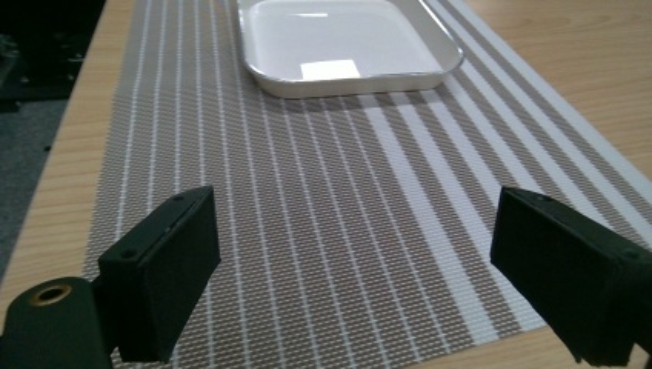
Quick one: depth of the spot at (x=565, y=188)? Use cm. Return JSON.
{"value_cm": 18.8}
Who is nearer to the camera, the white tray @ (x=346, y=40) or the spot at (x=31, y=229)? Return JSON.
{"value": "spot at (x=31, y=229)"}
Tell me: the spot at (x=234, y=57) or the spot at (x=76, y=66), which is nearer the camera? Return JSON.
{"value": "spot at (x=234, y=57)"}
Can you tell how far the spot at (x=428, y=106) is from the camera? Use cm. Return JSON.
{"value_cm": 22.3}
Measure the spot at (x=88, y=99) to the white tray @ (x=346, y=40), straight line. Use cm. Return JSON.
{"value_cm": 18.5}
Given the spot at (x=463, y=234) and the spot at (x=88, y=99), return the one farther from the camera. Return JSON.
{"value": "spot at (x=88, y=99)"}
